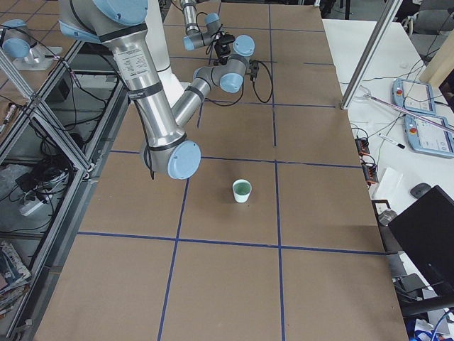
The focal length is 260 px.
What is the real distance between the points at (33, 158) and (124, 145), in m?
1.363
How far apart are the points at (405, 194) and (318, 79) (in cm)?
79.6
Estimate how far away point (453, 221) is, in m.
0.733
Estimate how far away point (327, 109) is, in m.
1.449
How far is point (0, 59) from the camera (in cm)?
132.3
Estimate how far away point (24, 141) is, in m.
2.248
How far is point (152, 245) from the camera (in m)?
1.009
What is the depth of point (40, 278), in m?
1.727
